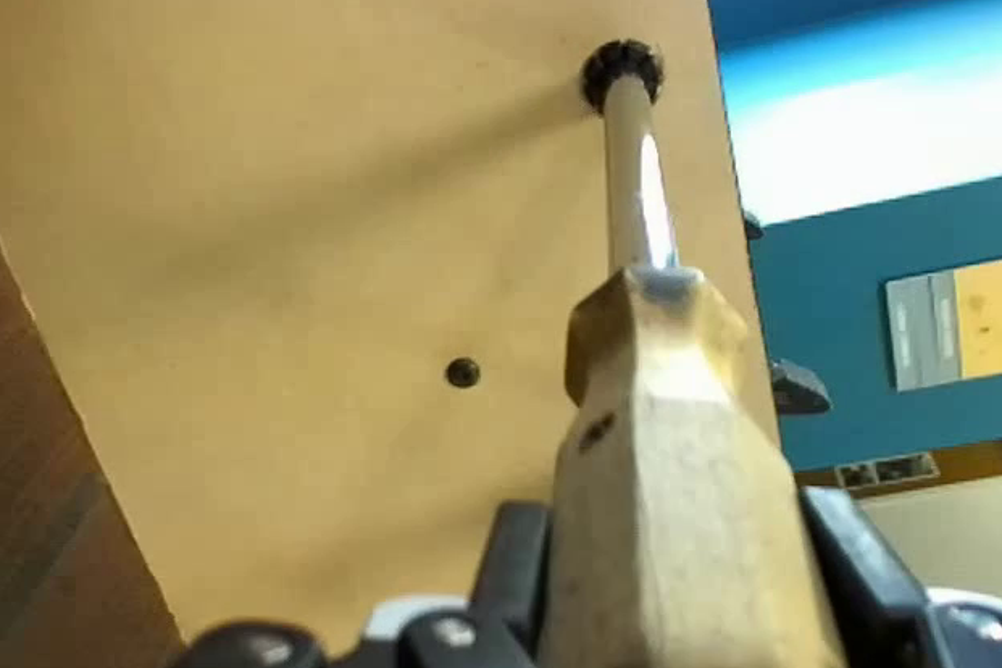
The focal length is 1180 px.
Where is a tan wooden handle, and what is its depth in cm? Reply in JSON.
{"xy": [691, 641], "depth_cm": 12.4}
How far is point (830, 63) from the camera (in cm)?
316.9
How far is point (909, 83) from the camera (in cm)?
279.0
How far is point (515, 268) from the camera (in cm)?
47.1
